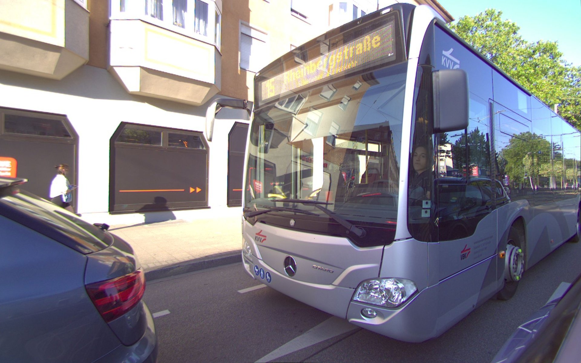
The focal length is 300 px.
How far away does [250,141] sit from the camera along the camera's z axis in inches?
160

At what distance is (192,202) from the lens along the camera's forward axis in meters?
9.76

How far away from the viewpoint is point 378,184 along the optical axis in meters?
2.61

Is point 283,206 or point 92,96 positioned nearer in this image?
point 283,206

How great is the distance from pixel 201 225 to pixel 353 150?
19.2 feet

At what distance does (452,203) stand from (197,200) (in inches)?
316

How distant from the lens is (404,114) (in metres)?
2.31

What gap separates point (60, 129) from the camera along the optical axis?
24.4 ft

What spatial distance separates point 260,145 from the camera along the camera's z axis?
4.23 meters

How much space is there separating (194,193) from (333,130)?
7.62 meters

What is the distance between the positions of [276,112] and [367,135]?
2750 mm

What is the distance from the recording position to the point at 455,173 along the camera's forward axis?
329cm

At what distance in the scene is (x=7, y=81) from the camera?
671 centimetres

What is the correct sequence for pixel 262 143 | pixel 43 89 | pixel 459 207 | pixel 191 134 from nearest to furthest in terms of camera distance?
pixel 459 207
pixel 262 143
pixel 43 89
pixel 191 134

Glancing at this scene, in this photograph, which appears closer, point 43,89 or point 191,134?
point 43,89

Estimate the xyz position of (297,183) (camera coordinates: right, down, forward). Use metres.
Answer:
(0.17, 0.09, 4.75)

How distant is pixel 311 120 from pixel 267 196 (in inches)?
44.0

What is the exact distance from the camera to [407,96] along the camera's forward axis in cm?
228

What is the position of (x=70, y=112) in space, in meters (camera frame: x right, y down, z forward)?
(-5.39, -1.57, 7.48)

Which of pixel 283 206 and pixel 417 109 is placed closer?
pixel 417 109

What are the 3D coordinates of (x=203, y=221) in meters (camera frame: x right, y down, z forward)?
(-2.47, 1.25, 8.93)

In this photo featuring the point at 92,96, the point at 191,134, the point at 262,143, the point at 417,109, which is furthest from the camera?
the point at 191,134

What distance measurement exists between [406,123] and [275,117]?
1.98 m
